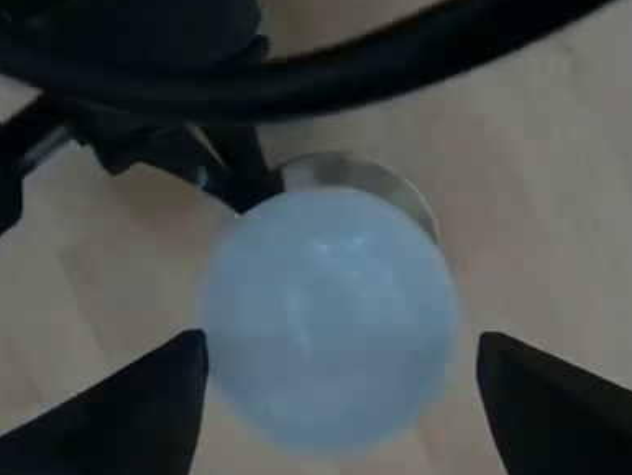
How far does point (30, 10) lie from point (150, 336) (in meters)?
0.185

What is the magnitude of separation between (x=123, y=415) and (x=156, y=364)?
18mm

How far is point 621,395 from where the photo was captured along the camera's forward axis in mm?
77

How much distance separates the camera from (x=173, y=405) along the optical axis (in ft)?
0.267

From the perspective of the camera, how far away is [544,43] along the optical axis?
0.237m

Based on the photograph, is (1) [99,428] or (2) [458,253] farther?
(2) [458,253]

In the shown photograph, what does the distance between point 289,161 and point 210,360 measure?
0.146 meters

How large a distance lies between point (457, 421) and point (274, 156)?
152 millimetres

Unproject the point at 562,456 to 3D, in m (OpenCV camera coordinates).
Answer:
(0.036, 0.032, 0.078)

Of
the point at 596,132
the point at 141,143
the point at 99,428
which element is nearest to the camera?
the point at 99,428

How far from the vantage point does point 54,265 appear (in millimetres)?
260

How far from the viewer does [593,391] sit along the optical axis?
0.078 m

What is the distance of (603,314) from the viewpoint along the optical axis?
0.807 feet

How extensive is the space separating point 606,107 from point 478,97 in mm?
54

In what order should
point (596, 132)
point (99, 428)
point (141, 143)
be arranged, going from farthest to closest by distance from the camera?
1. point (596, 132)
2. point (141, 143)
3. point (99, 428)

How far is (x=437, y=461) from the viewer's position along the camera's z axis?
10.13 inches

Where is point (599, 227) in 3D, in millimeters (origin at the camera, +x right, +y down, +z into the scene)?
(126, -4, 242)

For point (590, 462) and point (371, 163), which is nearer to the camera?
point (590, 462)

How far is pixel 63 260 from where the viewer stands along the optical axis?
260 mm

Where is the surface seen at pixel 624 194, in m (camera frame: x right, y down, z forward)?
(0.135, -0.019, 0.241)

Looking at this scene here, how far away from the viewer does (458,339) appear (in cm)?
25.5

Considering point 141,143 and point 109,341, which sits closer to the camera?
point 141,143

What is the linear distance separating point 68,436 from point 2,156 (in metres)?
0.125
